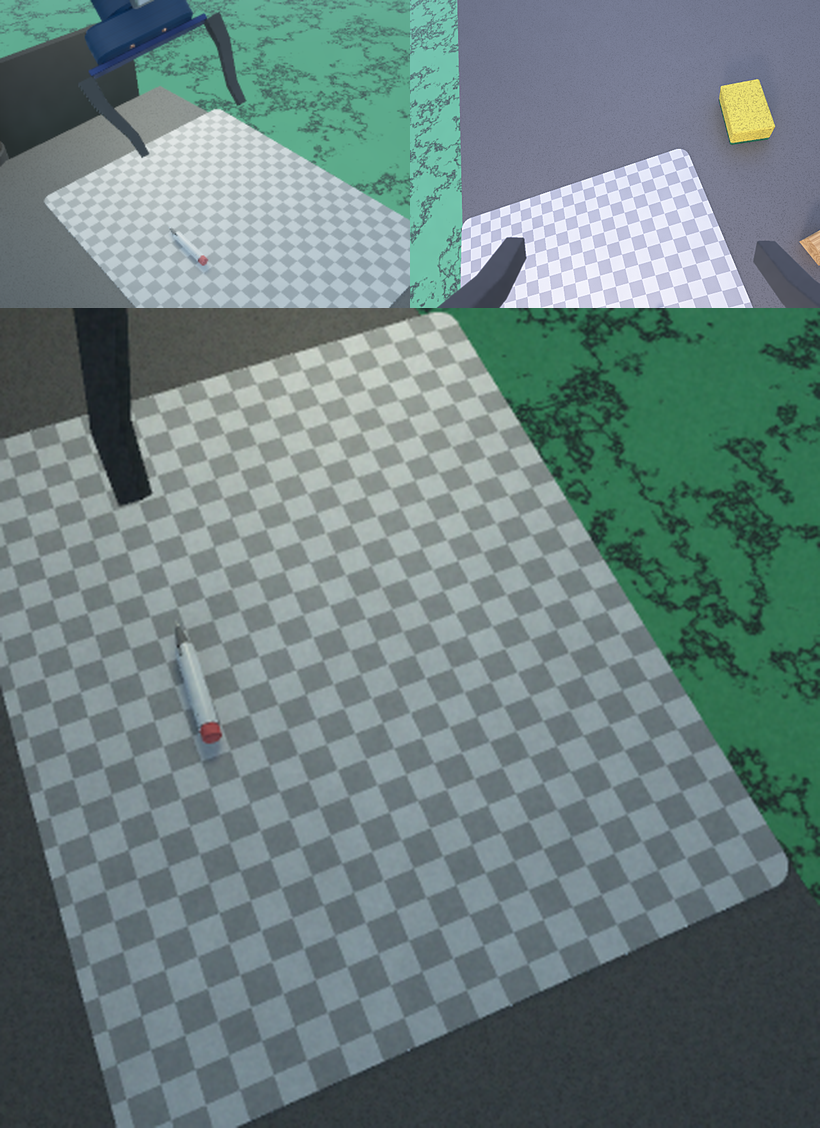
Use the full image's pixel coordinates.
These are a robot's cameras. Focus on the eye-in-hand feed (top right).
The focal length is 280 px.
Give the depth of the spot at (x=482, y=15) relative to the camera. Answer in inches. 29in
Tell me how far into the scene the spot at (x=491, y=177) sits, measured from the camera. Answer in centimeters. 51cm
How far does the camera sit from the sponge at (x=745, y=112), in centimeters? 40cm
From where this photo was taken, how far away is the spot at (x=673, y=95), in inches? 19in
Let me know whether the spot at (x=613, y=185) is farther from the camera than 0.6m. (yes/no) No
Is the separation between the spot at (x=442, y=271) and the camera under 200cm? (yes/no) Yes
